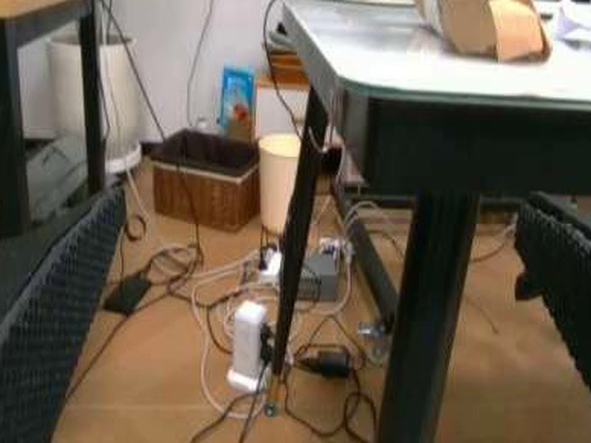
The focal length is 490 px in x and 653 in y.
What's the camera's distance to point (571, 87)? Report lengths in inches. 11.7 in
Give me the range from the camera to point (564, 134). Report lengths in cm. 28.0 cm
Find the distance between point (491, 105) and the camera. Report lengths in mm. 270 mm
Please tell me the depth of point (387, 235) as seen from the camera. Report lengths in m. 2.097 m
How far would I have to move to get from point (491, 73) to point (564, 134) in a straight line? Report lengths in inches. 2.1 in
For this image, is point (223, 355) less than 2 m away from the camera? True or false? True
